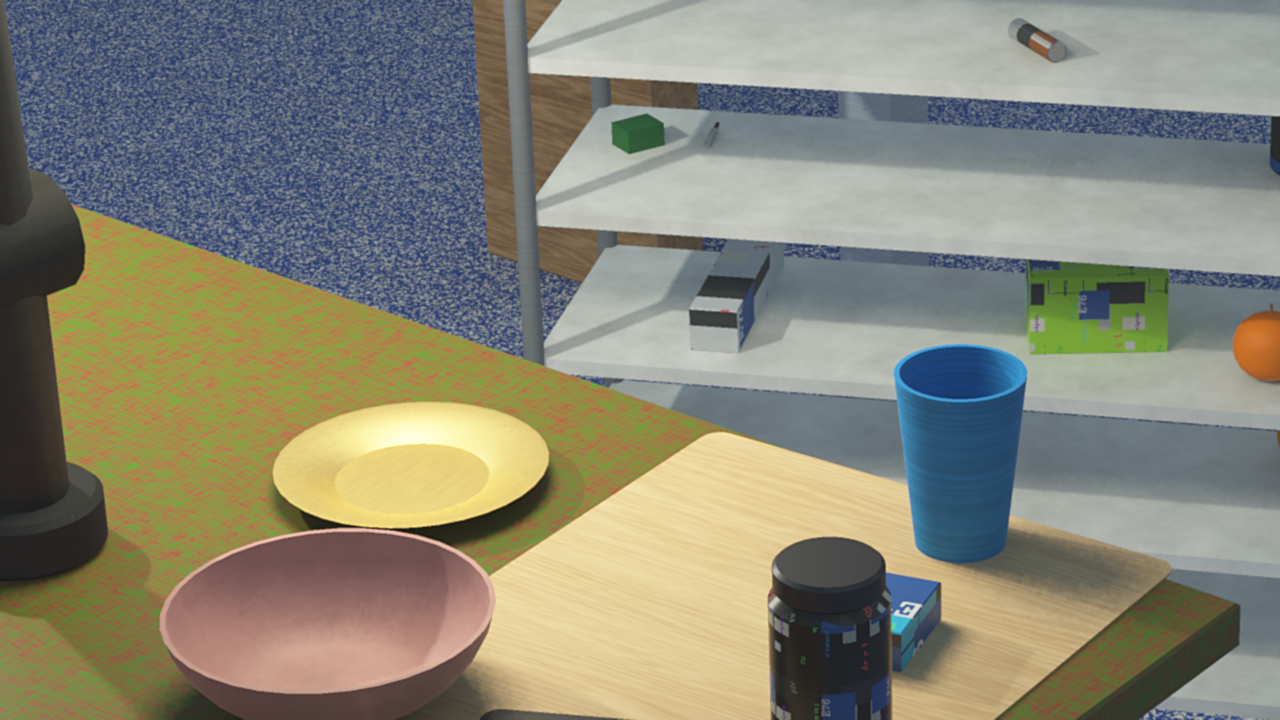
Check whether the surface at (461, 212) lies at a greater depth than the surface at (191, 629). Yes
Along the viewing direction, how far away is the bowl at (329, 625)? Approximately 6.5 feet
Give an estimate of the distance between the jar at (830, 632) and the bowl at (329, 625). Approximately 1.1 feet
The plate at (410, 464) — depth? Approximately 7.2 feet
